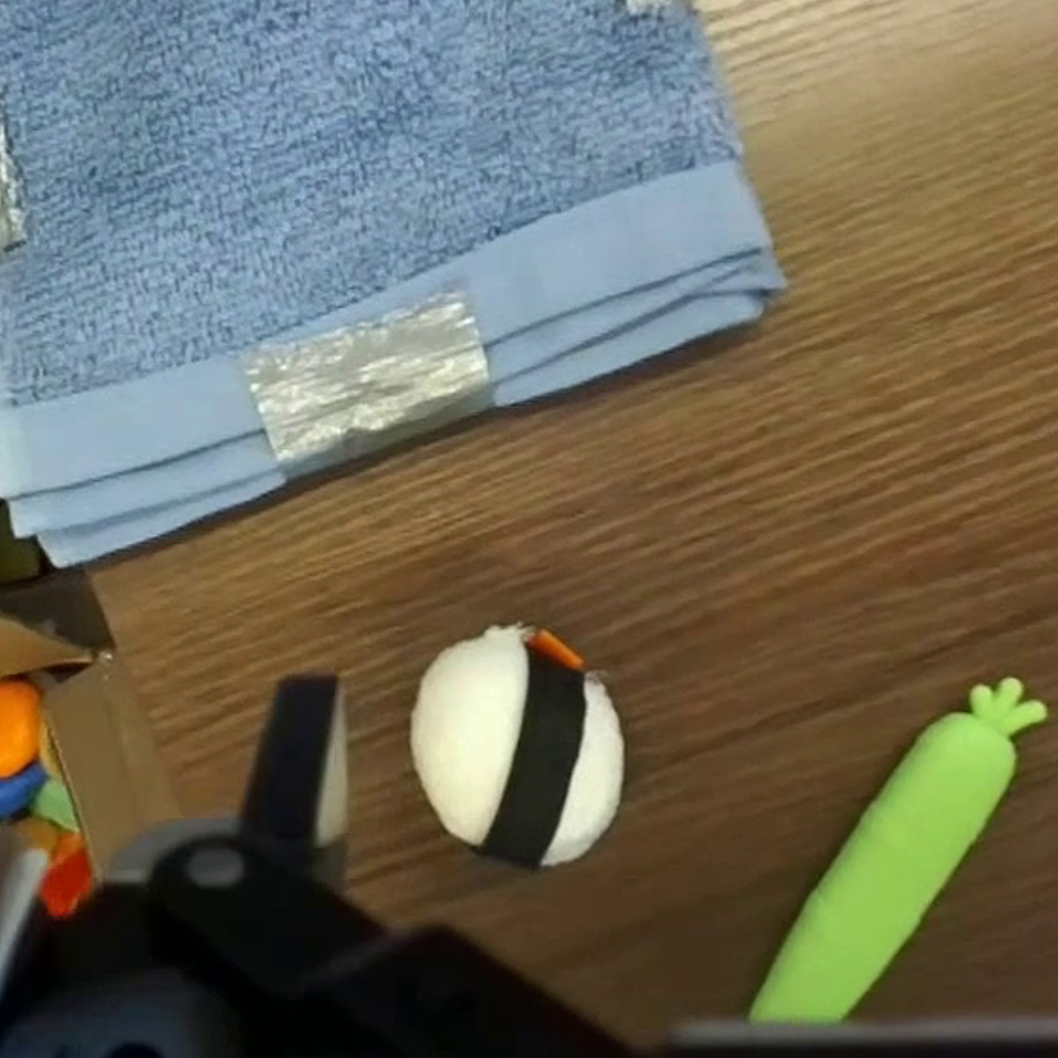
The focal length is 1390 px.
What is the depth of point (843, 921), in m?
0.299
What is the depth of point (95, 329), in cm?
28.3
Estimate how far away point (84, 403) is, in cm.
28.6
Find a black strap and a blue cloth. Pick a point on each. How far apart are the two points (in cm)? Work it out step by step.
Black strap: pixel (524, 828), depth ≈ 26.9 cm
Blue cloth: pixel (346, 104), depth ≈ 28.0 cm
Offset in the image plane ≈ 14.9 cm
Depth offset = 28.0 - 26.9 = 1.1 cm
Total distance = √(offset in the image plane² + depth offset²) = √(14.9² + 1.1²) = 14.9 cm
